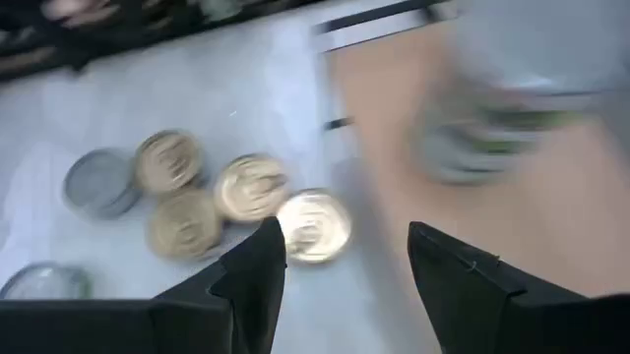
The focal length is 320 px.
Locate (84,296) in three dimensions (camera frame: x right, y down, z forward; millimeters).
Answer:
(-275, 137, 368)

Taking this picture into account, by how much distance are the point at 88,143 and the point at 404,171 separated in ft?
1.537

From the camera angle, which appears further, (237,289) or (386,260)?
(386,260)

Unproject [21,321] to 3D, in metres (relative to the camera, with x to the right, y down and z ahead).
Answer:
(-0.033, 0.016, 0.035)

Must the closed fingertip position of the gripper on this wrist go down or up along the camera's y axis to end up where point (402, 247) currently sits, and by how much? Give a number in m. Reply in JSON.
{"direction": "down", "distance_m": 0.034}

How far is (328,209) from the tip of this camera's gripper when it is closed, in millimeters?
257

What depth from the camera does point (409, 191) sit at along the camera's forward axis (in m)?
0.258

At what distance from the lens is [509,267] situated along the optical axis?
0.233 feet

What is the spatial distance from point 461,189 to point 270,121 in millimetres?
294

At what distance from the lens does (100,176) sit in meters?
0.413

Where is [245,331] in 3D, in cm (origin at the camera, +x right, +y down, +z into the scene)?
(-1.6, 3.3, 6.8)

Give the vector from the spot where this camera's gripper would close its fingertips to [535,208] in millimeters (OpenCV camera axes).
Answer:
(156, 5, 136)

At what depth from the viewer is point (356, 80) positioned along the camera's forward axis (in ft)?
0.982

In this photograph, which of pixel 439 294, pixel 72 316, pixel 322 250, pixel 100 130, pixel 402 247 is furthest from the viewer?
pixel 100 130

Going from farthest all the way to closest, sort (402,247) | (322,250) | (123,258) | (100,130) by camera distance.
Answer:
(100,130), (123,258), (322,250), (402,247)

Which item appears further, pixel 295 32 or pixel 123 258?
pixel 295 32

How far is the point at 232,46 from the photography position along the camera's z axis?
1.708 ft

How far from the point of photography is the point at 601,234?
23.5 cm

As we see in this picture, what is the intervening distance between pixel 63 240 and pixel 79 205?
0.217 feet

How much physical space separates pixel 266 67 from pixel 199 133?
14.6 cm

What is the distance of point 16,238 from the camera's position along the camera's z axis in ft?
1.400

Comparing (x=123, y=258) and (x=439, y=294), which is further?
(x=123, y=258)

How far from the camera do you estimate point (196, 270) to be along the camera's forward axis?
395mm

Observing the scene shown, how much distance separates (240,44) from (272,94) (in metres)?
0.116

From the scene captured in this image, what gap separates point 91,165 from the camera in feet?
1.369

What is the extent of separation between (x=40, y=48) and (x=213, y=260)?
1.570 feet

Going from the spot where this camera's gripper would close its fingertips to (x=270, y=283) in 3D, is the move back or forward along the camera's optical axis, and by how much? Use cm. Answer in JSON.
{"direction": "back", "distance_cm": 2.4}
